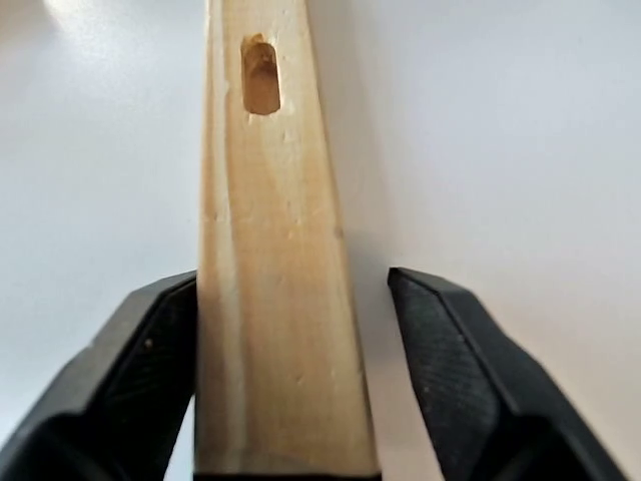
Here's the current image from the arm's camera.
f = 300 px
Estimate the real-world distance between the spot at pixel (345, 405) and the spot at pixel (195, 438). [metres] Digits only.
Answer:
0.03
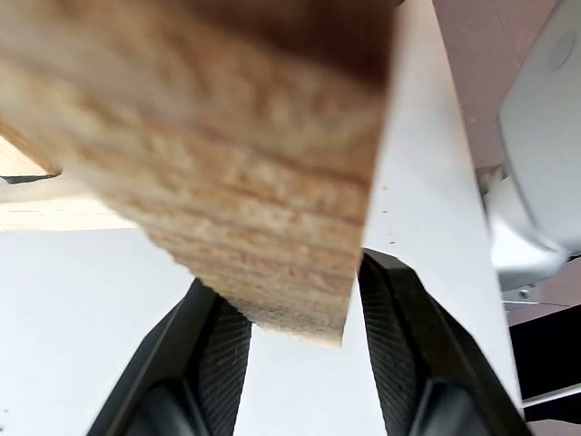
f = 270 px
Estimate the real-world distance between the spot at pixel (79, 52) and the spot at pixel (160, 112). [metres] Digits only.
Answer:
0.01
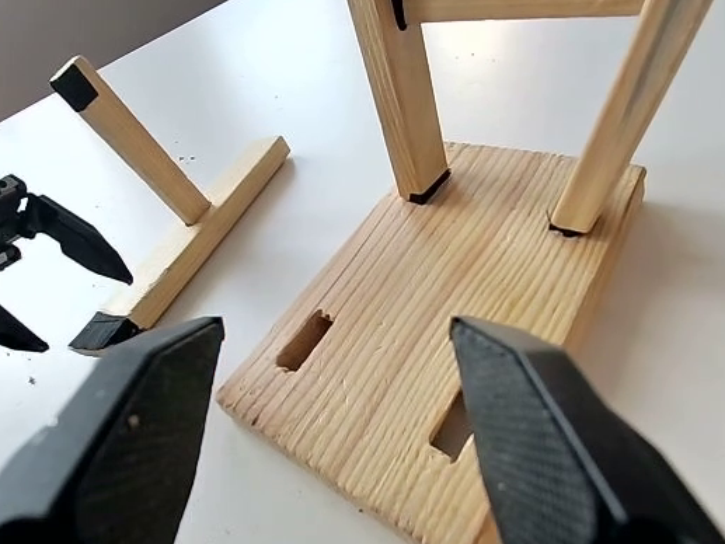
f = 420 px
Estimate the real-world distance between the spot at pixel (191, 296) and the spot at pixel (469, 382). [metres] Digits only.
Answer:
0.24
